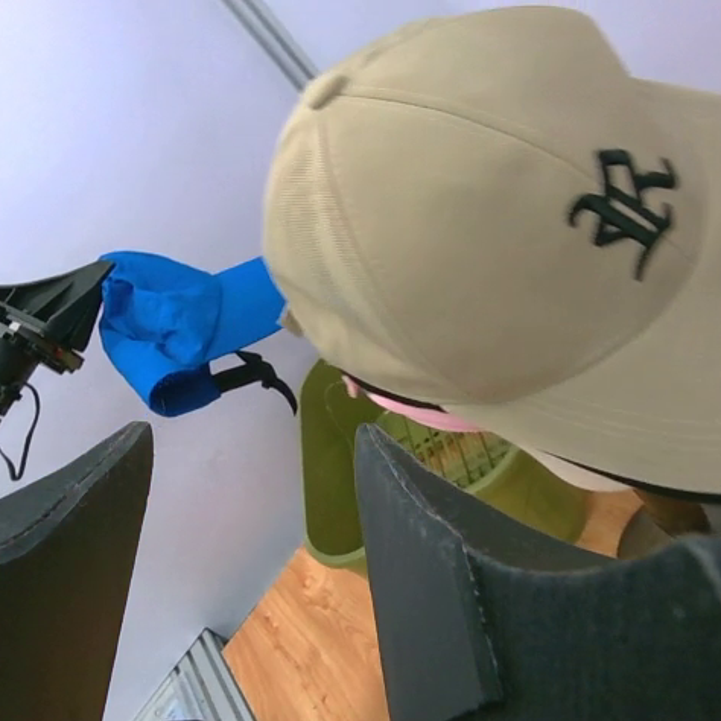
1. Which side should I shove the blue cap seen at column 175, row 318 from, right or left, so it slides out of the frame across the more distant side edge? Return JSON.
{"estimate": "left"}
2. If a line-scan sensor read this frame column by column starting from the right edge, which would it capture first, the blue cap seen at column 175, row 318 or the beige cap seen at column 516, row 228? Return JSON.
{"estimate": "the beige cap"}
3. Using a heat-style depth colormap where near is light and far is dark, would the brim seen at column 668, row 414 or the blue cap seen at column 175, row 318 be the darker patch? Answer the brim seen at column 668, row 414 or the blue cap seen at column 175, row 318. Return JSON.
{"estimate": "the blue cap"}
4. To nest the brim seen at column 668, row 414 onto the beige cap seen at column 516, row 228, which horizontal direction must the brim seen at column 668, row 414 move as the camera sees it: right or left? Return JSON.
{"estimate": "left"}
5. For someone standing behind the camera and looking the same way, is the brim seen at column 668, row 414 to their right or left? Return JSON.
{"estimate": "right"}
